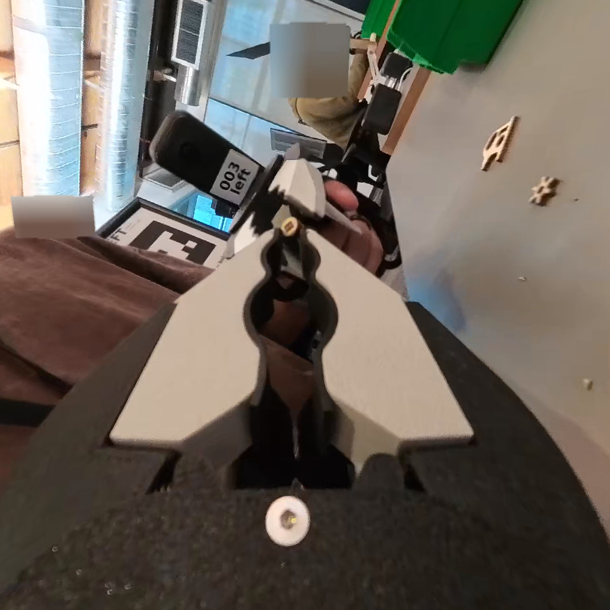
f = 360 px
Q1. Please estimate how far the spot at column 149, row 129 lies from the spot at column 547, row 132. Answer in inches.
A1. Around 203.4 in.

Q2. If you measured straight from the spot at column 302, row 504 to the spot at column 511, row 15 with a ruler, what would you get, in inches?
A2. Around 17.3 in.

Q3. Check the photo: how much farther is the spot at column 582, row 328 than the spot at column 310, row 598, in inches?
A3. Around 3.6 in.

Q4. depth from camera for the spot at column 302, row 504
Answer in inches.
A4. Around 2.2 in.

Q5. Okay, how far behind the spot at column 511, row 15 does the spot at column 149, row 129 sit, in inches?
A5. Around 160.1 in.

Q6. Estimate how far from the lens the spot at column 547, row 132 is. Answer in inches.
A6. Around 8.0 in.

